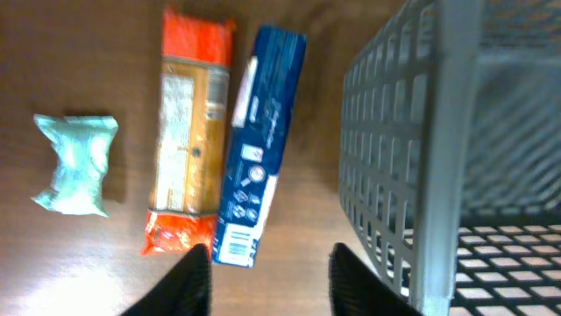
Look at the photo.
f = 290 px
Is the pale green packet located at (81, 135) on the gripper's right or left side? left
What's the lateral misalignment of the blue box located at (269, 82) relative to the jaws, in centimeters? left: 1.2
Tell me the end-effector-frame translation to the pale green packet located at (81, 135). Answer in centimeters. left: 23.6, down: 5.0, forward: 23.9
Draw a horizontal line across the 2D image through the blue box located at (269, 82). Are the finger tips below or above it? Below
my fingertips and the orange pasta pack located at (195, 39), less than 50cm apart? Yes
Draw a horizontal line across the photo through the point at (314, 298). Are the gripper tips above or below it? Above
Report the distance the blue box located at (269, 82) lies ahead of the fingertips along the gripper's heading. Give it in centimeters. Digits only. 23.8
